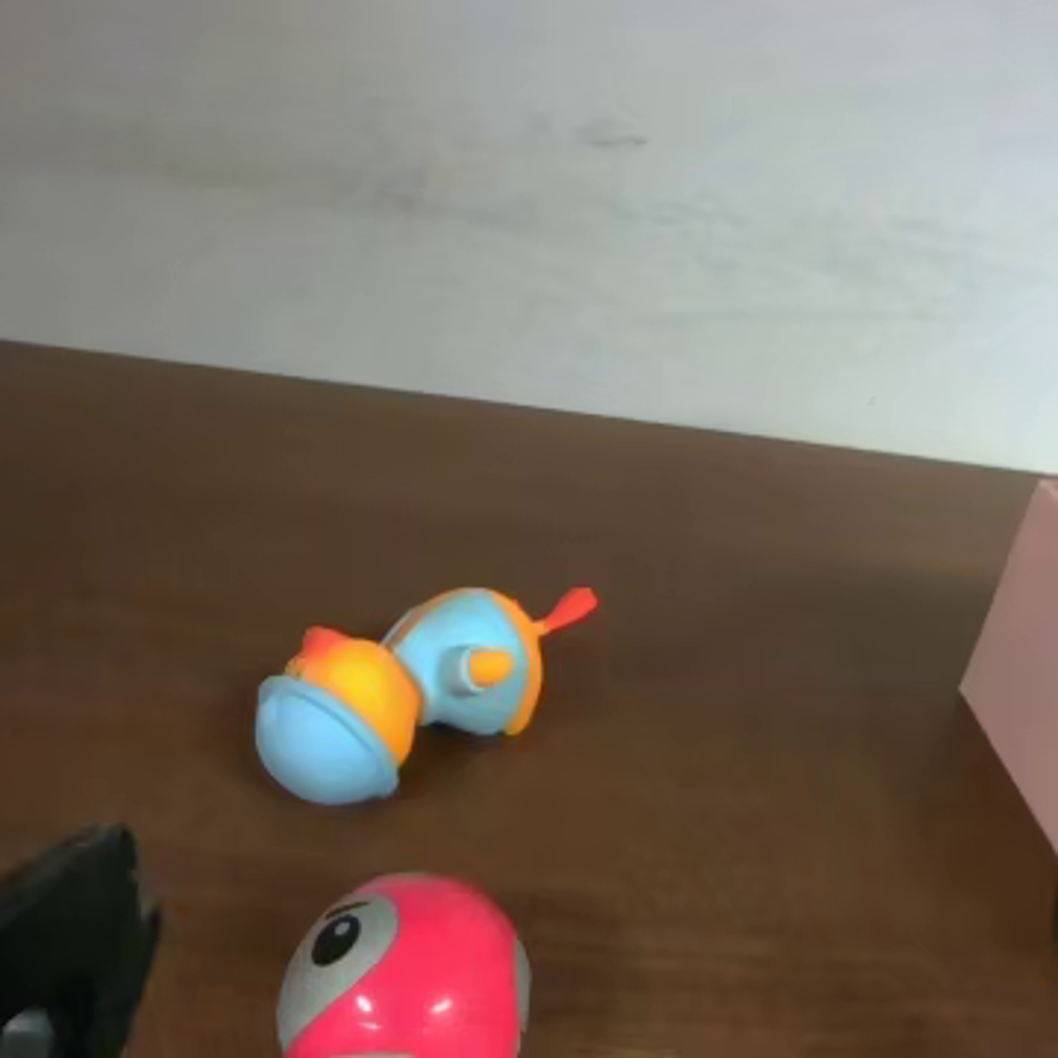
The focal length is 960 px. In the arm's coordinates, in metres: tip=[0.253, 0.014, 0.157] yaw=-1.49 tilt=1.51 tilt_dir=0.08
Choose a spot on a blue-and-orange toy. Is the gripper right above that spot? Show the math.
Blue-and-orange toy: pixel (451, 674)
Spot straight below the gripper: below the image
Error right in the image ≈ -0.040 m
Error up in the image ≈ 0.196 m
Image right, in the arm's axes = (cos(yaw), sin(yaw)) = (cos(-1.49), sin(-1.49)) = (0.081, -0.997)
Image up, in the arm's axes = (-sin(yaw), cos(yaw)) = (0.997, 0.081)
Move = error right × image right + error up × image up = -0.040 × (0.081, -0.997) + 0.196 × (0.997, 0.081) = (0.192, 0.056) m
New position = tip + move = (0.253, 0.014) + (0.192, 0.056) = (0.445, 0.070) m
Distance to move = √(0.192² + 0.056²) = 0.200 m
Lined up (within 0.02 m)? 0.200 ≥ 0.02, so no
